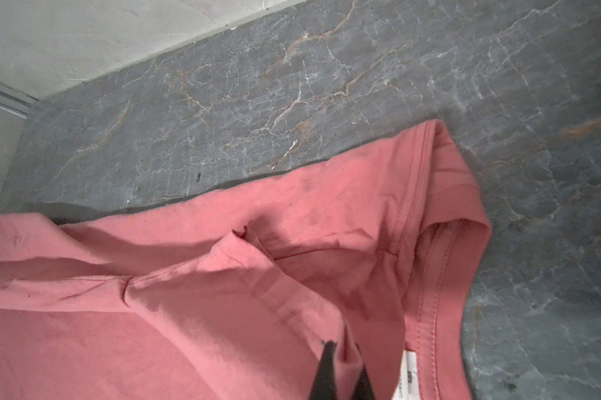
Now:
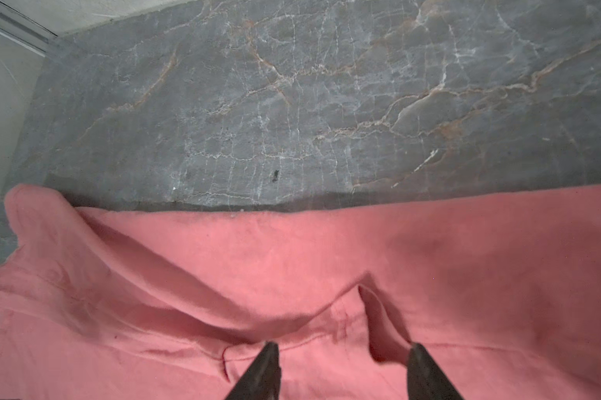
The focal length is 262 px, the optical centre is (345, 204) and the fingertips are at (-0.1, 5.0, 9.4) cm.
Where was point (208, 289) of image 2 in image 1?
[139, 254]
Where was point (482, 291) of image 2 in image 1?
[310, 215]
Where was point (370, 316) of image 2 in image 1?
[241, 245]
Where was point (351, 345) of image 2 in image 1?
[229, 265]
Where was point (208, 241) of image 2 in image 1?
[145, 224]
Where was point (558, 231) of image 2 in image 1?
[350, 174]
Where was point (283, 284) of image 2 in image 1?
[193, 241]
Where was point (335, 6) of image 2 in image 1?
[236, 55]
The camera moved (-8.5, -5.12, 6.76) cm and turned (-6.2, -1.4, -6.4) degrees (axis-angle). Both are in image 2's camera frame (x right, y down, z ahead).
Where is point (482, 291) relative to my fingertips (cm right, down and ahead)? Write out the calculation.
Match in image 1: (310, 215)
Lens distortion: small
Without the rotation = (310, 215) rotated by (6.2, 1.4, 6.4) degrees = (317, 183)
Shift in x = 317 − 482 = -165 px
Pixels from centre = 317 − 345 = -28 px
Depth = (focal length × move right − pixels from centre × move ahead) / shift = (262 × (-8.5) − (-28) × 6.76) / (-165) = (-2227 − (-189.28)) / (-165) = -2037.72 / (-165) = 12.3 cm
Right of the camera ≈ 6.4 cm
Down from the camera ≈ 3.9 cm
Offset = (right, down, depth) − fingertips = (6.4, 3.9, 12.3) − (-0.1, 5.0, 9.4) = (6.5, -1.1, 2.9) cm
If I closed now, would that point be between the fingertips? no
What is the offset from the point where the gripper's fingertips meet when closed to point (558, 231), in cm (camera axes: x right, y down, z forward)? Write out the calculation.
Match in image 1: (350, 174)
Lens distortion: small
Without the rotation = (350, 174) rotated by (6.2, 1.4, 6.4) degrees = (362, 146)
Shift in x = 362 − 558 = -196 px
Pixels from centre = 362 − 345 = 17 px
Depth = (focal length × move right − pixels from centre × move ahead) / shift = (262 × (-8.5) − 17 × 6.76) / (-196) = (-2227 − 114.92) / (-196) = -2341.92 / (-196) = 11.9 cm
Right of the camera = (x − centre x) × depth / focal length = (558 − 345) × 11.9 / 262 = 9.7 cm
Down from the camera = (y − centre y) × depth / focal length = (231 − 204) × 11.9 / 262 = 1.2 cm
Offset = (right, down, depth) − fingertips = (9.7, 1.2, 11.9) − (-0.1, 5.0, 9.4) = (9.8, -3.8, 2.5) cm
If I closed now, would that point be between the fingertips? no
